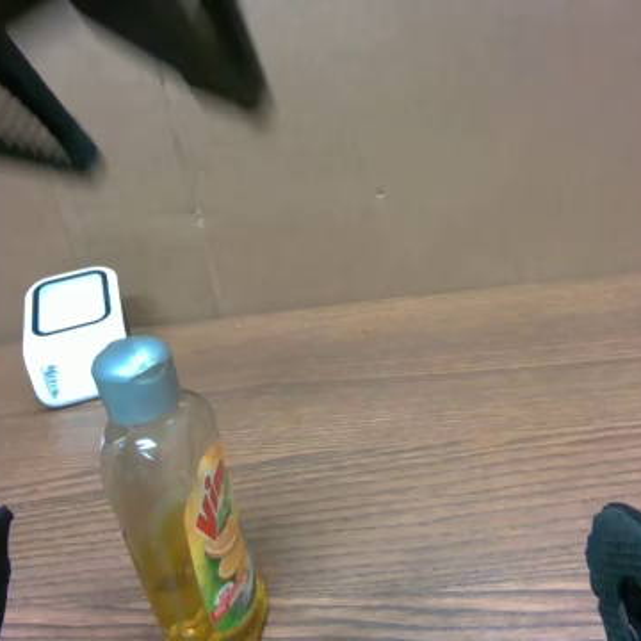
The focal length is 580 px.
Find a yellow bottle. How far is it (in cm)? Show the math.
Pixel: (166, 481)
Edges: (114, 512), (228, 477)
Apparent span = √((228 − 114)² + (512 − 477)²) = 119 px
Actual span ≈ 4.8 cm
Depth = focal length × actual span ÷ apparent span = 580 × 4.8 ÷ 119 = 23.4 cm
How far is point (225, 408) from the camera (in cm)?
48.6
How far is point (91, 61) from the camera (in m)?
0.553
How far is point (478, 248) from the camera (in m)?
0.611
